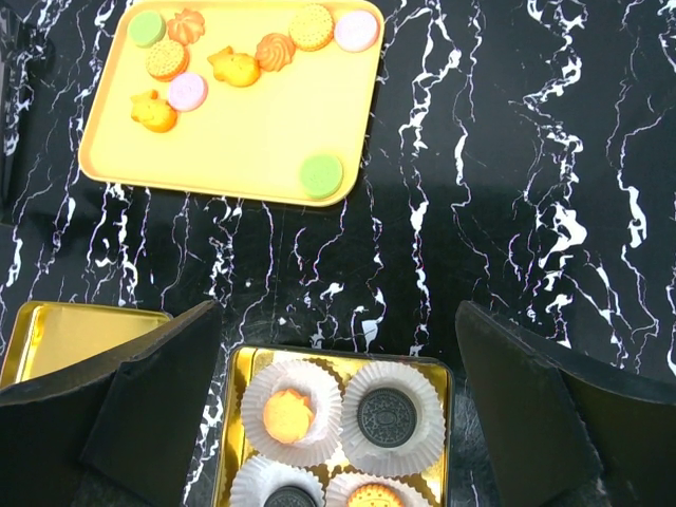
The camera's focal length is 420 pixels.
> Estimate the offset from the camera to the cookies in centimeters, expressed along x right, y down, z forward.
(-10.7, -19.7, 42.1)
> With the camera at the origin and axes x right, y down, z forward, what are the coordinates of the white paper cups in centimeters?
(6.0, 9.9, 32.0)
